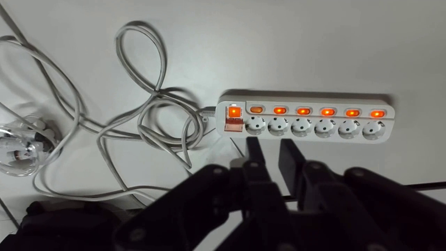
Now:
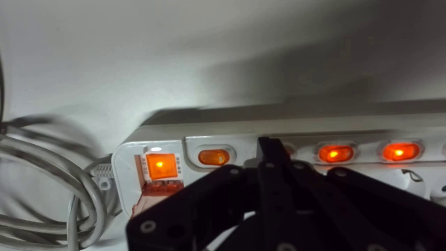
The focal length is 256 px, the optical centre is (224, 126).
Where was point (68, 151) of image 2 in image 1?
[187, 104]
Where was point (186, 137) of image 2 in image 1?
[246, 101]
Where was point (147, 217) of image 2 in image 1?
on the gripper
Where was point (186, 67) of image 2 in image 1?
[246, 72]
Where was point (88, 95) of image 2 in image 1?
[202, 80]
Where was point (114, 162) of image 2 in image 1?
[217, 109]
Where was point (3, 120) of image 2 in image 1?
[161, 88]
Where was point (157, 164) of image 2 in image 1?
[232, 111]
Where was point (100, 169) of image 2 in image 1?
[204, 112]
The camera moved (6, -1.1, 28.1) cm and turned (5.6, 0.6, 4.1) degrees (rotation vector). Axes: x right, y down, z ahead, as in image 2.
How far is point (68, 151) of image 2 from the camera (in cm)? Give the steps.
Same point in image 1: (187, 104)
Lens distortion: small
With the camera's turn undone = (187, 104) rotated by (-5.6, -0.6, -4.1) degrees = (184, 132)
Shift in x = 184 − 68 = 116 px
Pixels from centre = 184 − 224 = -40 px
Depth = (focal length × move right − pixels from centre × move ahead) ÷ shift = (256 × 6 − (-40) × 28.1) ÷ 116 = (1536 − (-1124)) ÷ 116 = 2660 ÷ 116 = 22.9 cm
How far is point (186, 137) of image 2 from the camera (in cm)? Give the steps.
Same point in image 1: (246, 101)
Lens distortion: small
With the camera's turn undone = (246, 101) rotated by (-5.6, -0.6, -4.1) degrees = (242, 125)
Shift in x = 242 − 186 = 56 px
Pixels from centre = 242 − 224 = 18 px
Depth = (focal length × move right − pixels from centre × move ahead) ÷ shift = (256 × 6 − 18 × 28.1) ÷ 56 = (1536 − 505.8) ÷ 56 = 1030.2 ÷ 56 = 18.4 cm
